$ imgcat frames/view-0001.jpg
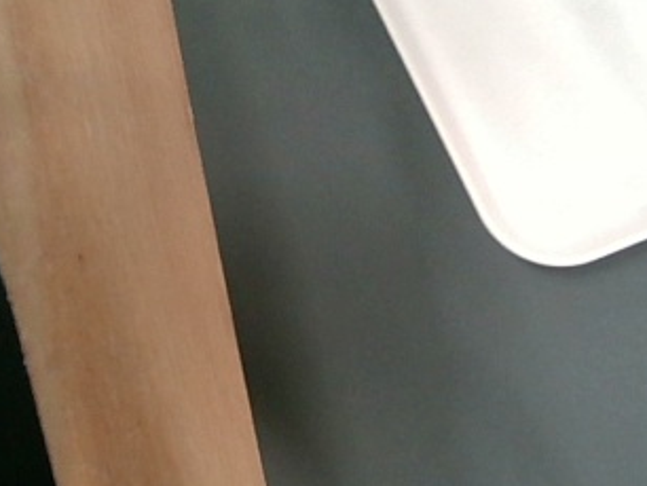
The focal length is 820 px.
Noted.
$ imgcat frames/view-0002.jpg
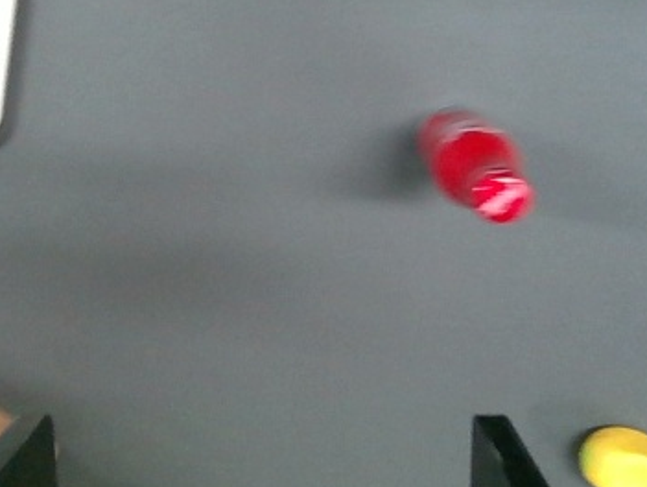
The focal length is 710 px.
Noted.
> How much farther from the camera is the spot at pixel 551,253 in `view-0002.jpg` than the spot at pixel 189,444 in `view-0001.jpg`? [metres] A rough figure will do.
0.39 metres
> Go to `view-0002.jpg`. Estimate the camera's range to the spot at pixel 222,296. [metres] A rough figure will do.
0.60 metres
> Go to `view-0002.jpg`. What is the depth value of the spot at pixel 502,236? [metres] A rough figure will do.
0.58 metres
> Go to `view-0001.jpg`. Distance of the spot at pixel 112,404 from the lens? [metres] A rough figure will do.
0.17 metres
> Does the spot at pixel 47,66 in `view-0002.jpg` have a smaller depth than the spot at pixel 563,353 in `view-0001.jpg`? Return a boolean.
false
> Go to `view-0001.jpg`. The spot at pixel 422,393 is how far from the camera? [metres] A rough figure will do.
0.39 metres
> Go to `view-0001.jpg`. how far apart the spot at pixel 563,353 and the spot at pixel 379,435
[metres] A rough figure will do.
0.11 metres
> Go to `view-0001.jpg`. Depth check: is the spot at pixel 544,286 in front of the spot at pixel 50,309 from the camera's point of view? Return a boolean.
false
